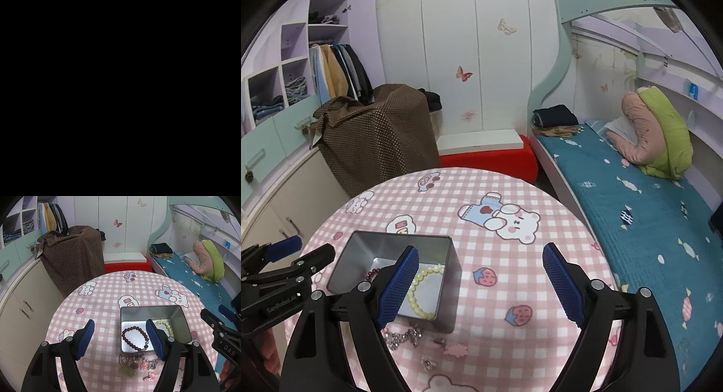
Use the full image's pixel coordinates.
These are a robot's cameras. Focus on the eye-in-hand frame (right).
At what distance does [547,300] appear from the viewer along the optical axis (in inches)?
7.50

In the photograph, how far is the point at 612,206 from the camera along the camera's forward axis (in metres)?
0.669

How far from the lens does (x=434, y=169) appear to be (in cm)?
43.4

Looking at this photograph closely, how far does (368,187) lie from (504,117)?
45.29 inches

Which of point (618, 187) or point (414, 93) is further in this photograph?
point (414, 93)

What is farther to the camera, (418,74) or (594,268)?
(418,74)

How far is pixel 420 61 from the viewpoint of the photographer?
107.2cm

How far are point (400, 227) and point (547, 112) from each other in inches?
50.86

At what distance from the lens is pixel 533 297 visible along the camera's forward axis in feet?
0.644

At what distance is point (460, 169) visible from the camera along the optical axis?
1.399 feet

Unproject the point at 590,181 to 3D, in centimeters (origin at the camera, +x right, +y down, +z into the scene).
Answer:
(55.2, -9.2, 80.4)

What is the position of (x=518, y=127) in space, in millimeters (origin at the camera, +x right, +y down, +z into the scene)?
(342, -625, 1477)

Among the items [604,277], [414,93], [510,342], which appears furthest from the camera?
[414,93]

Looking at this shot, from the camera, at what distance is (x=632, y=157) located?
0.884 metres

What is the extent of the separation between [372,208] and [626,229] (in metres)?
0.846

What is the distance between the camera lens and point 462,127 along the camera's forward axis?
1471 mm

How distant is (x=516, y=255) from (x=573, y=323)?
0.122 metres
